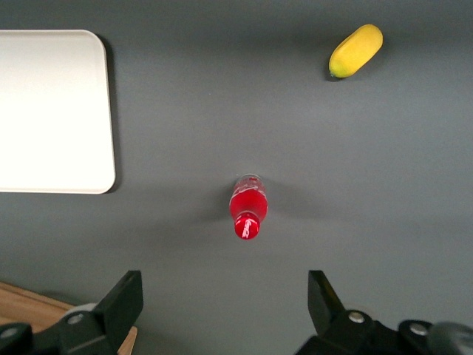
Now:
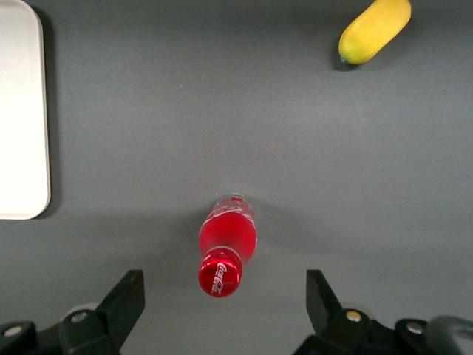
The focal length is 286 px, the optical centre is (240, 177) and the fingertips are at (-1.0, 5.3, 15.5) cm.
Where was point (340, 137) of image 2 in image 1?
[330, 132]
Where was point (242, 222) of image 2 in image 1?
[258, 196]
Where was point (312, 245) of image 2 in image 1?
[309, 212]
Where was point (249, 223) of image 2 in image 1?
[262, 197]
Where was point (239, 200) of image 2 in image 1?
[255, 179]
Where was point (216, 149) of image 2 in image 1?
[236, 141]
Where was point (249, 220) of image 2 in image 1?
[262, 194]
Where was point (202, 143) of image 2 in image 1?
[226, 136]
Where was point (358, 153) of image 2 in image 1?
[343, 144]
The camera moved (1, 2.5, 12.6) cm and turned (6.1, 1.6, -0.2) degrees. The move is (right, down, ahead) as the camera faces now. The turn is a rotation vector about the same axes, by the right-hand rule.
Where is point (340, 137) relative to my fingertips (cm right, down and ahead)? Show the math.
In image 1: (330, 132)
Lens distortion: small
With the camera's turn undone = (330, 132) rotated by (-6.1, -1.6, 0.2) degrees = (320, 163)
Shift in y = 163 - 137 = 26 px
Pixels from centre = 163 - 177 = -14 px
Depth = (focal length * move down - pixels from centre * move ahead) / shift = (286 * 2.5 - (-14) * 12.6) / 26 = (715 - (-176.4)) / 26 = 891.4 / 26 = 34.3 cm
Right of the camera = (x - centre x) * depth / focal length = (340 - 240) * 34.3 / 286 = 12.0 cm
Down from the camera = (y - centre y) * depth / focal length = (137 - 177) * 34.3 / 286 = -4.8 cm
Offset = (right, down, depth) - fingertips = (12.0, -4.8, 34.3) - (-1.0, 5.3, 15.5) = (13.0, -10.1, 18.8) cm
Would the fingertips close on that exact spot? no
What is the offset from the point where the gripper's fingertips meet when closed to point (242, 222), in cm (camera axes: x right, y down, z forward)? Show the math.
In image 1: (258, 196)
Lens distortion: small
With the camera's turn undone = (258, 196) rotated by (-6.1, -1.6, 0.2) degrees = (250, 227)
Shift in x = 250 - 242 = 8 px, too small to triangulate
Depth ~ 24.0 cm
Right of the camera = (x - centre x) * depth / focal length = (242 - 240) * 24.0 / 286 = 0.2 cm
Down from the camera = (y - centre y) * depth / focal length = (222 - 177) * 24.0 / 286 = 3.8 cm
Offset = (right, down, depth) - fingertips = (0.2, 3.8, 24.0) - (-1.0, 5.3, 15.5) = (1.2, -1.5, 8.5) cm
Would the fingertips close on that exact spot? no
